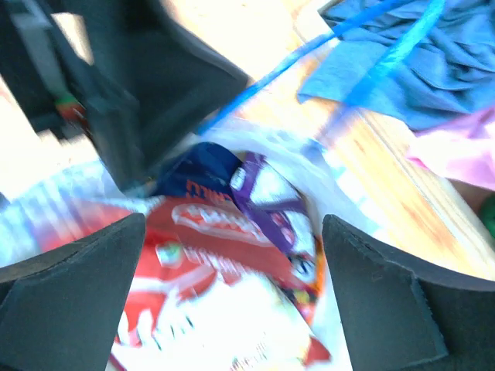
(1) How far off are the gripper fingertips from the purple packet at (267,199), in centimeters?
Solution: Something like 18.4 cm.
